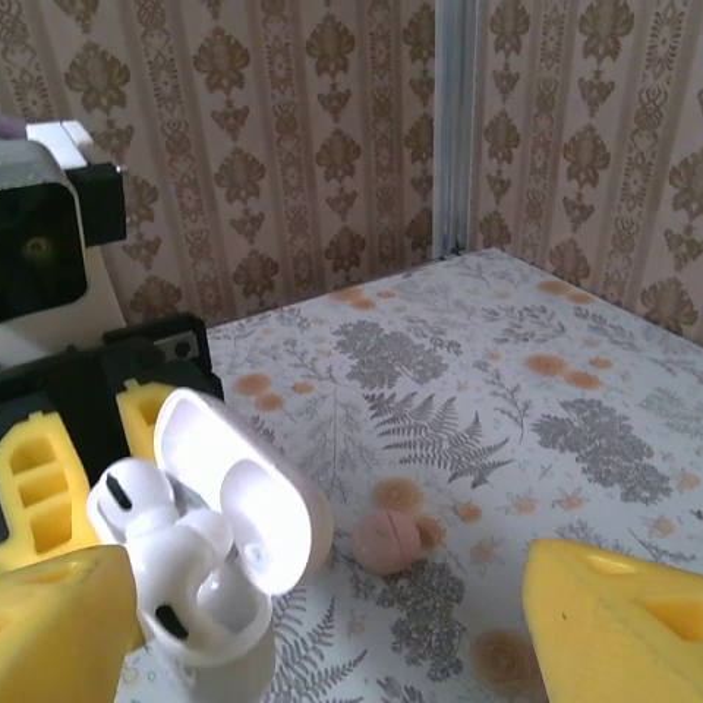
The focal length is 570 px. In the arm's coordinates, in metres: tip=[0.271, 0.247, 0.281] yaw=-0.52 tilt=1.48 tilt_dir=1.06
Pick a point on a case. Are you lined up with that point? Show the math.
Case: at (216, 652)
Where the gripper would land if it went straight down: below the image
Offset right in the image ≈ -0.022 m
Offset up in the image ≈ -0.002 m
Image right, in the arm's axes = (cos(yaw), sin(yaw)) = (cos(-0.52), sin(-0.52)) = (0.868, -0.497)
Image up, in the arm's axes = (-sin(yaw), cos(yaw)) = (0.497, 0.868)
Move = offset right × image right + offset up × image up = -0.022 × (0.868, -0.497) + (-0.002) × (0.497, 0.868) = (-0.020, 0.009) m
Goal = tip + move = (0.271, 0.247) + (-0.020, 0.009) = (0.251, 0.256) m
Length of the move = √((-0.020)² + 0.009²) = 0.022 m
Lined up (within 0.02 m)? 0.022 ≥ 0.02, so no
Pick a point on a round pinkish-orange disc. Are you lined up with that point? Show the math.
Round pinkish-orange disc: at (387, 539)
Where the gripper would land if it went straight down: below the image
Offset right in the image ≈ 0.026 m
Offset up in the image ≈ 0.213 m
Image right, in the arm's axes = (cos(yaw), sin(yaw)) = (cos(-0.52), sin(-0.52)) = (0.868, -0.497)
Image up, in the arm's axes = (-sin(yaw), cos(yaw)) = (0.497, 0.868)
Move = offset right × image right + offset up × image up = 0.026 × (0.868, -0.497) + 0.213 × (0.497, 0.868) = (0.128, 0.172) m
Goal = tip + move = (0.271, 0.247) + (0.128, 0.172) = (0.399, 0.419) m
Length of the move = √(0.128² + 0.172²) = 0.214 m
Lined up (within 0.02 m)? 0.214 ≥ 0.02, so no
